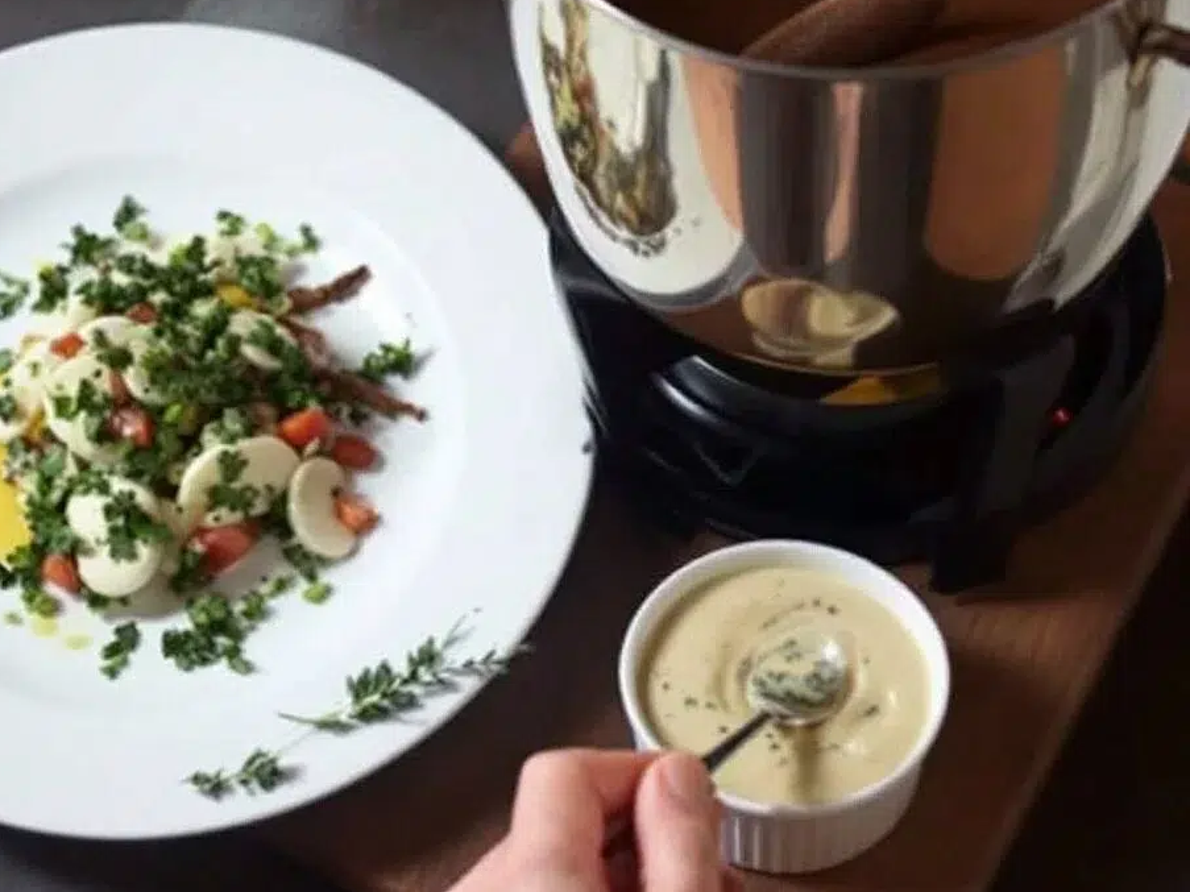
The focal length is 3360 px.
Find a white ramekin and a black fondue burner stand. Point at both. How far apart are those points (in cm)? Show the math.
White ramekin: pixel (801, 822), depth ≈ 98.5 cm
Black fondue burner stand: pixel (867, 451), depth ≈ 104.6 cm
Offset across the image ≈ 11.1 cm
Depth offset = 104.6 − 98.5 = 6.1 cm
Total distance = √(offset across the image² + depth offset²) = √(11.1² + 6.1²) = 12.7 cm
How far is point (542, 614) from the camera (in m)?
1.083
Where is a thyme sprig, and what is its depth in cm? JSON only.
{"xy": [364, 708], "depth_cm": 104.4}
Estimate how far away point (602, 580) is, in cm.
109.6
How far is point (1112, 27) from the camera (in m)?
0.892
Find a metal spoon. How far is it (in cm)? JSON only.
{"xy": [774, 697], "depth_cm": 99.7}
